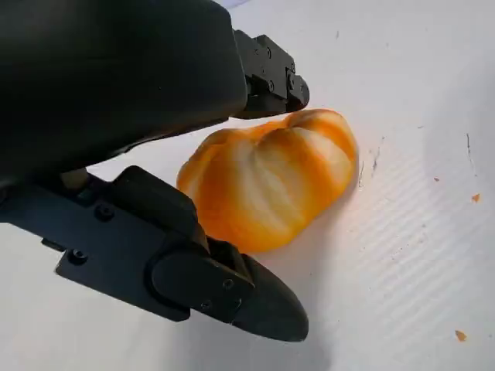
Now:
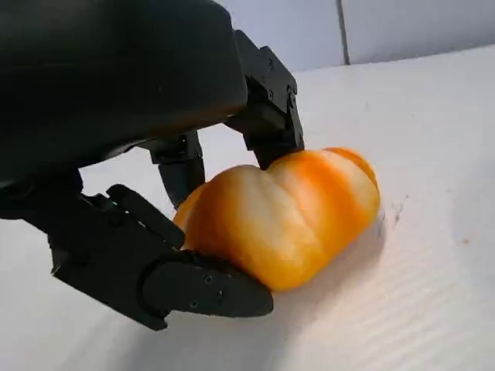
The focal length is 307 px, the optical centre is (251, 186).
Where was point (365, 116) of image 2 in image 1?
[338, 48]
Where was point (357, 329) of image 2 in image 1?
[343, 278]
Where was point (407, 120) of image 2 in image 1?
[381, 47]
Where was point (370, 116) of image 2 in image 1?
[343, 47]
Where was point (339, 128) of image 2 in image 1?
[312, 67]
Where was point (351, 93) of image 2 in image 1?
[322, 20]
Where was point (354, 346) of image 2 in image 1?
[341, 293]
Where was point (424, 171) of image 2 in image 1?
[398, 107]
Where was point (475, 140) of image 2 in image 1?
[449, 62]
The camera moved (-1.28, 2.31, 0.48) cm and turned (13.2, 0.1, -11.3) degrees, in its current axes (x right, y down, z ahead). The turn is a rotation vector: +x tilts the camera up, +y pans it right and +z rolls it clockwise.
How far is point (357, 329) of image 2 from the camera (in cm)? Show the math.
Match in image 1: (343, 278)
Lens distortion: small
Without the rotation = (343, 278) rotated by (-13.2, -0.1, 11.3) degrees = (323, 381)
Parallax in y = 381 - 329 = 52 px
Pixels from centre = 381 - 186 = 195 px
Depth = (focal length * move down - pixels from centre * move ahead) / parallax = (307 * 2.31 - 195 * 0.48) / 52 = (709.17 - 93.6) / 52 = 615.57 / 52 = 11.8 cm
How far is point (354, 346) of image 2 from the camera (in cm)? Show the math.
Match in image 1: (341, 293)
Lens distortion: small
Without the rotation = (341, 293) rotated by (-13.2, -0.1, 11.3) degrees = (319, 399)
Parallax in y = 399 - 346 = 53 px
Pixels from centre = 399 - 186 = 213 px
Depth = (focal length * move down - pixels from centre * move ahead) / parallax = (307 * 2.31 - 213 * 0.48) / 53 = (709.17 - 102.24) / 53 = 606.93 / 53 = 11.5 cm
